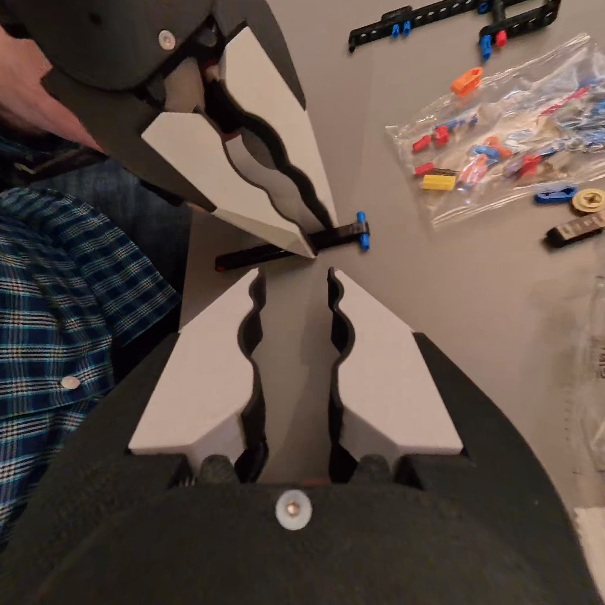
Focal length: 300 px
Distance of the point at column 312, row 425 from the lens? Use inches. Leave out the unit.

6.0

I need to know if the point at column 178, row 76 is closer than 3.3 inches to the camera.

no

Compared with the point at column 425, row 81, is the point at column 596, row 179 farther from the camera?

no

